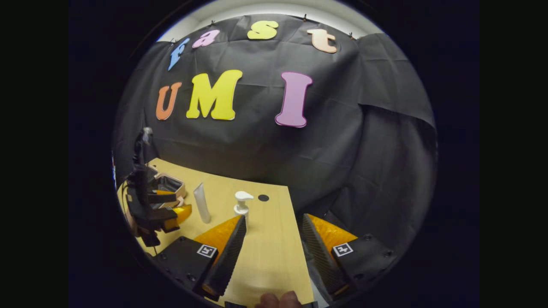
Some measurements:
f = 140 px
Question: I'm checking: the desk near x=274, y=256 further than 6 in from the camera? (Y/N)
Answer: Y.

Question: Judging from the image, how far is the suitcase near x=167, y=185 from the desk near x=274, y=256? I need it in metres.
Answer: Best guess: 0.630 m.

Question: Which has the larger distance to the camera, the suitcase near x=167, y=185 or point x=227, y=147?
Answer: point x=227, y=147

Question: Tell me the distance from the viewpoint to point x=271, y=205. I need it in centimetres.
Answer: The depth is 66.4 cm.

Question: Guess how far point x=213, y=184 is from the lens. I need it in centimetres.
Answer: Around 75.3 cm.

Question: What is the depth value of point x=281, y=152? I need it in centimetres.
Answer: Estimated at 77.4 cm.

